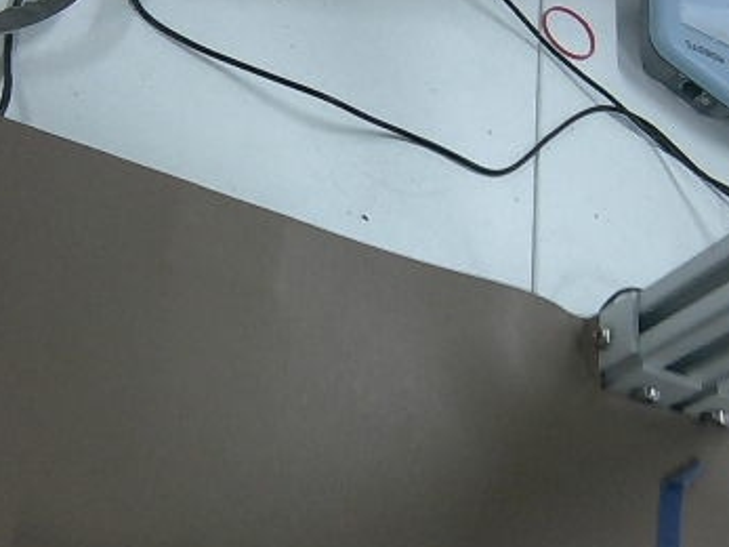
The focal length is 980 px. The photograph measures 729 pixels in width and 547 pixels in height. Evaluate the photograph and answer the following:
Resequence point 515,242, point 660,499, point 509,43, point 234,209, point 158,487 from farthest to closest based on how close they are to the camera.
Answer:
point 509,43 > point 515,242 > point 660,499 > point 234,209 > point 158,487

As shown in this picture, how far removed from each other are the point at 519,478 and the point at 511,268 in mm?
203

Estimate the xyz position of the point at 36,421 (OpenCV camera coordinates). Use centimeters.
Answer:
(-9.3, 4.2, 27.7)

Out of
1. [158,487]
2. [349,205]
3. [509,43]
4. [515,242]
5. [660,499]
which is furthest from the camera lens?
[509,43]

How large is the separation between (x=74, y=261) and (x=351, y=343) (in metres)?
0.095

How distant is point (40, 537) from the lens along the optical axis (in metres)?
0.264

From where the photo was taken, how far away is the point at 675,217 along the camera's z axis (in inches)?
23.62

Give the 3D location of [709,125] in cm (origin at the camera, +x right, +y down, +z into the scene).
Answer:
(23.1, -10.0, 65.7)

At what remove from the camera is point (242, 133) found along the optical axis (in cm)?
48.9

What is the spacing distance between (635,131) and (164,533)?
1.459ft

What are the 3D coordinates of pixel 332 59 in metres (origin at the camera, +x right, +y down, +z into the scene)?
(-0.017, -0.118, 0.538)

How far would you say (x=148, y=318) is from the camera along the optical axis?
305 millimetres

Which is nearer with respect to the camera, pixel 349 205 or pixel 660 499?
pixel 660 499

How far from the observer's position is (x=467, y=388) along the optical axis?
0.345 metres

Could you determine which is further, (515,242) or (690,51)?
(690,51)

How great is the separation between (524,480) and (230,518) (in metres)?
0.107

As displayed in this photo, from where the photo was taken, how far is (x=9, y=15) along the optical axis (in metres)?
0.440

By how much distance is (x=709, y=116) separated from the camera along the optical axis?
0.662 m

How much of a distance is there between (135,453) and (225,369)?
40mm

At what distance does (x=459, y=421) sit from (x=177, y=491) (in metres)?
0.102

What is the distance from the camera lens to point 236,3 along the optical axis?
0.527 meters

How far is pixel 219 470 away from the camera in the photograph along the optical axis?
0.293m
